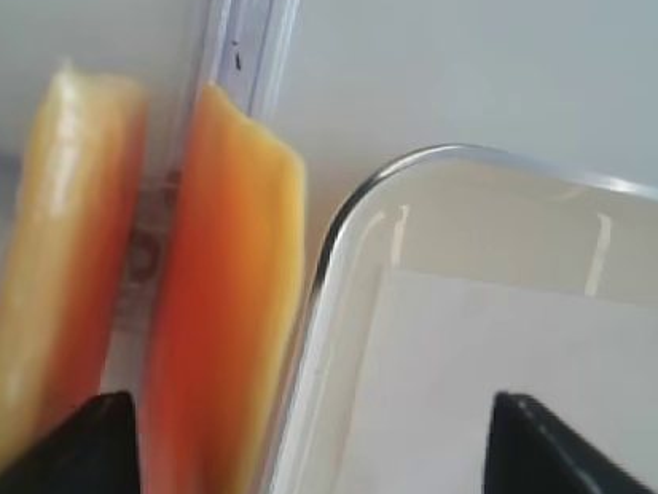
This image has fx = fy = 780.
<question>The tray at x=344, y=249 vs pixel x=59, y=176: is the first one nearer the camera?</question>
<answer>no</answer>
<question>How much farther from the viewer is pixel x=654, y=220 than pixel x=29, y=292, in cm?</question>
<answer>11.2 cm</answer>
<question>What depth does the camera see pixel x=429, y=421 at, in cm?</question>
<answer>21.4 cm</answer>
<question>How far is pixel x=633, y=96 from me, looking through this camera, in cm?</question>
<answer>19.6 cm</answer>
